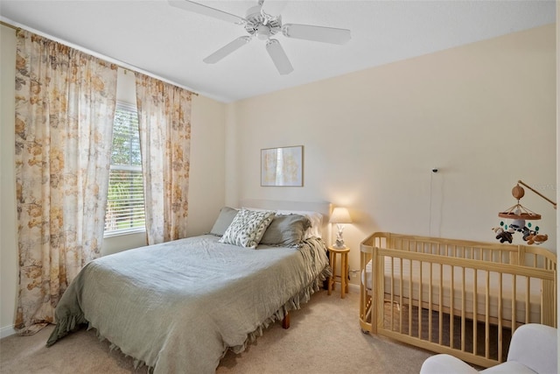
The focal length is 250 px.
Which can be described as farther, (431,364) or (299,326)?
(299,326)

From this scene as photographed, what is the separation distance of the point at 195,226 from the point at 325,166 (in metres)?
1.98

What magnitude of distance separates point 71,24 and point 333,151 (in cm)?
270

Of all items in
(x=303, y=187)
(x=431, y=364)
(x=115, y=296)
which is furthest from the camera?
(x=303, y=187)

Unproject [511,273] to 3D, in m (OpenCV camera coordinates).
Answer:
(1.45, 0.54, 1.59)

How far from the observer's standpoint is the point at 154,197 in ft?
9.95

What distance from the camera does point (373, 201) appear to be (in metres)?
2.82

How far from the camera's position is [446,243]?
2.37 meters

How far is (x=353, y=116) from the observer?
9.66 ft

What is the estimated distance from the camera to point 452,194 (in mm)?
2398

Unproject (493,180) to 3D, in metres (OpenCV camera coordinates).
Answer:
(1.88, -0.05, 2.23)

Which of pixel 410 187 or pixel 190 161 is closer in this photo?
pixel 410 187

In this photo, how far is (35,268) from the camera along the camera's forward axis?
2.14 m

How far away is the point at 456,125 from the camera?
2389 millimetres

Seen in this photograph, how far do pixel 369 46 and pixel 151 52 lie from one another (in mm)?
2098

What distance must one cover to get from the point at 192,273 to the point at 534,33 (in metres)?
3.34

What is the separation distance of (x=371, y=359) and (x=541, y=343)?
3.22ft

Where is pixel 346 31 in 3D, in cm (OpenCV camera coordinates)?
(41, -96, 156)

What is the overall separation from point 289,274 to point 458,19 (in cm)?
244

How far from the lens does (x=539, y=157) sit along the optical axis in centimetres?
207

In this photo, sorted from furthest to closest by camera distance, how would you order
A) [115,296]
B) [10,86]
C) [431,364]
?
1. [10,86]
2. [115,296]
3. [431,364]

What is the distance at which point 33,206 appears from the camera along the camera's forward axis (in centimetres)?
212

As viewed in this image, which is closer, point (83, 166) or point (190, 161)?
point (83, 166)
